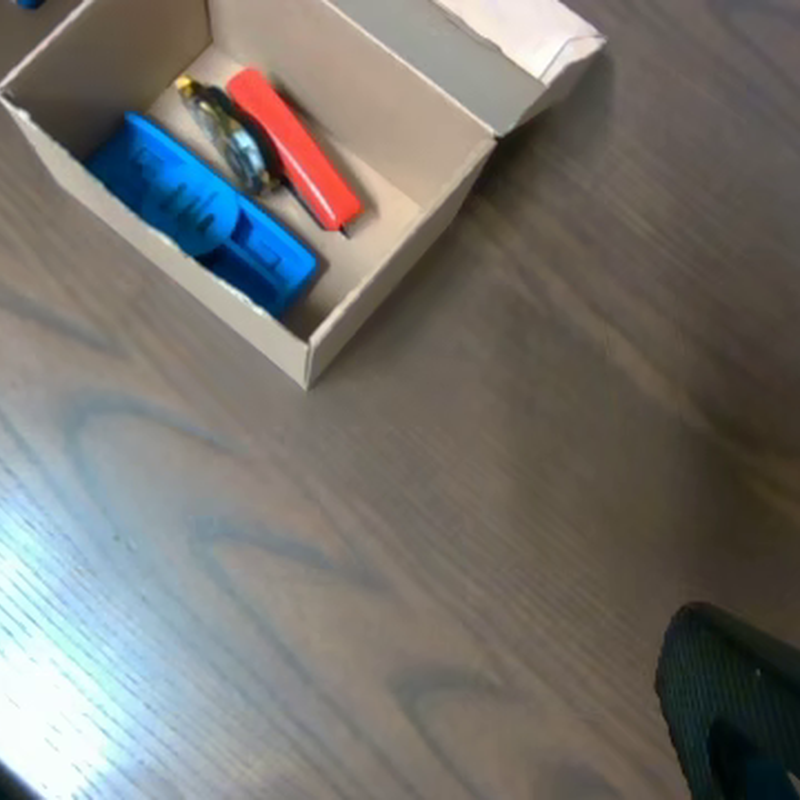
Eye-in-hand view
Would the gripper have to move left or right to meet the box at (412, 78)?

Right

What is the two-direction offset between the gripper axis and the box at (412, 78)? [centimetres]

4.4cm to the right / 6.7cm up

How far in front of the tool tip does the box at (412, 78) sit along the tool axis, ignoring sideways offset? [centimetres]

29.9cm

